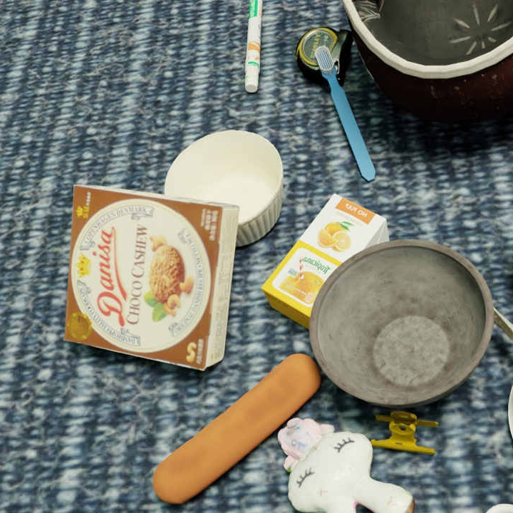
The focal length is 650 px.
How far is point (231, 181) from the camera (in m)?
0.612
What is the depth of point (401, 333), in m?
0.504
